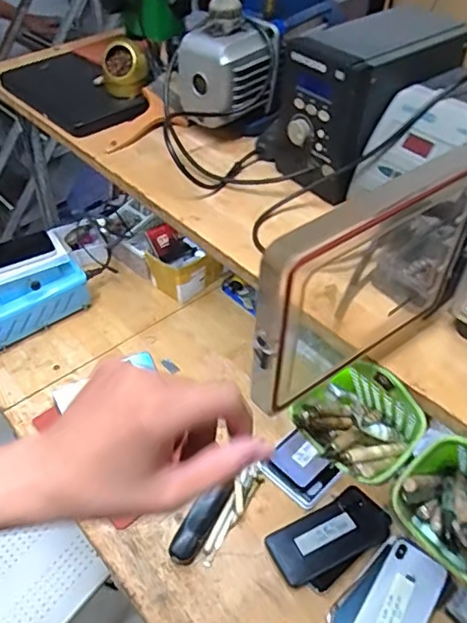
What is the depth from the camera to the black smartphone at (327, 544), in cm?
73.9
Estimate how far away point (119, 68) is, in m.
0.776
